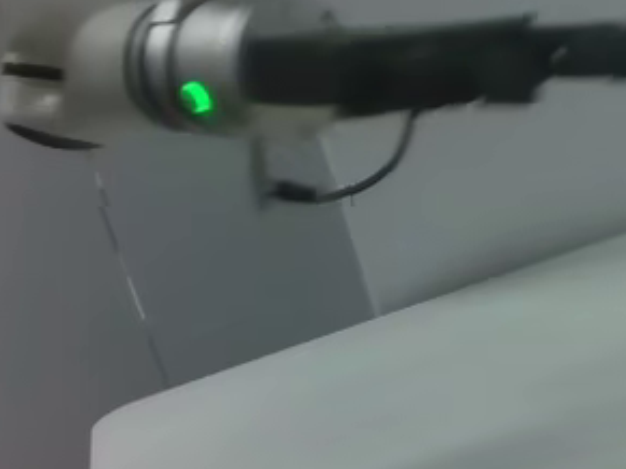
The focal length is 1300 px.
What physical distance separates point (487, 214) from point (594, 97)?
0.11 meters

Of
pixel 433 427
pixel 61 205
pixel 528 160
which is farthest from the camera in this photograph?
pixel 61 205

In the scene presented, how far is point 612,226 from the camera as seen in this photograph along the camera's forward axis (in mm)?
921

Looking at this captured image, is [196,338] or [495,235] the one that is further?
[196,338]

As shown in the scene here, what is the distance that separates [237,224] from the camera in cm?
122.8

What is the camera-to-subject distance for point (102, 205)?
47.90 inches

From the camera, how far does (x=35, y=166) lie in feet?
3.94

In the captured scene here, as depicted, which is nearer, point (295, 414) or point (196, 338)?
point (295, 414)

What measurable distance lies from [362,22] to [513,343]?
0.24m

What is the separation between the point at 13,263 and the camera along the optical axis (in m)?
1.22

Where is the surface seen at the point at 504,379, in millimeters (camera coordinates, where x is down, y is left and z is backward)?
(81, -105, -712)

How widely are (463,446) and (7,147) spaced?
2.218 feet

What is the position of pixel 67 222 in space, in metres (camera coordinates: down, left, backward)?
(-0.011, 0.220, -1.218)

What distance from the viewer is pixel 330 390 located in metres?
0.78

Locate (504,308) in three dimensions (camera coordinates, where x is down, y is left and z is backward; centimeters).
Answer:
(4.8, -12.3, -83.2)

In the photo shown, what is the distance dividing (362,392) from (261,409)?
6.6cm

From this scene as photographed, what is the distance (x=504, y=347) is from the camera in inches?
30.05

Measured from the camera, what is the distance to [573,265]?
2.889ft

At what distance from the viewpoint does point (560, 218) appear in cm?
91.5

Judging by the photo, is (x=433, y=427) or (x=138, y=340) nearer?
(x=433, y=427)

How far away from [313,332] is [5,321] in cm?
27.9

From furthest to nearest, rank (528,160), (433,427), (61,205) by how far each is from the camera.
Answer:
(61,205)
(528,160)
(433,427)

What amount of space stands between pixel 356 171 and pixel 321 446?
25.1cm
